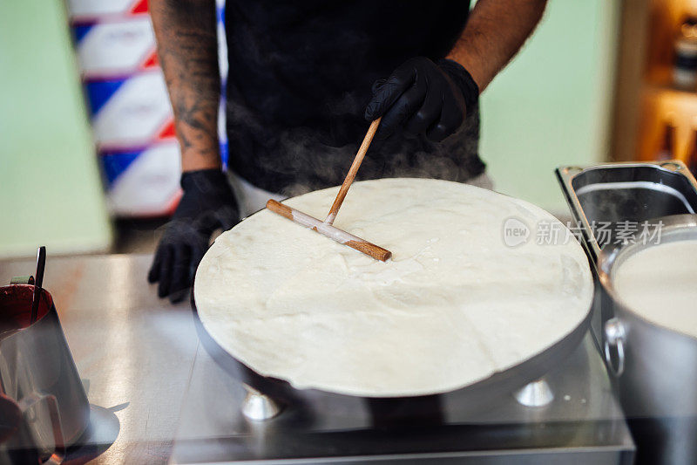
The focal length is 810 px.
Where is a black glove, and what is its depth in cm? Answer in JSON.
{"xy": [192, 230], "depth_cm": 106.0}
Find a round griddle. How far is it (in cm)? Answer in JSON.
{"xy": [466, 392], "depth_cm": 68.9}
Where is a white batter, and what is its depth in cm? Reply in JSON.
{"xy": [393, 301], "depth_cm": 80.5}
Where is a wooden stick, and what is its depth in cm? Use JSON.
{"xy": [329, 230], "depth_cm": 91.7}
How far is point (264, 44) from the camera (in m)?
1.13
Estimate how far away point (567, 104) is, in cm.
95.4
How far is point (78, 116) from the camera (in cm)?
91.9
